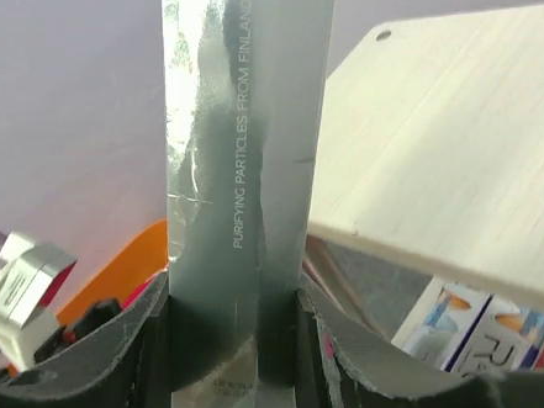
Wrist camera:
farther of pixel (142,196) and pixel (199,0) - pixel (142,196)
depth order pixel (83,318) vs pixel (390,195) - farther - pixel (83,318)
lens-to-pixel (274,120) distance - 10.9 cm
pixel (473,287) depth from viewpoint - 21.9 cm
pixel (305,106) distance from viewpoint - 10.9 cm
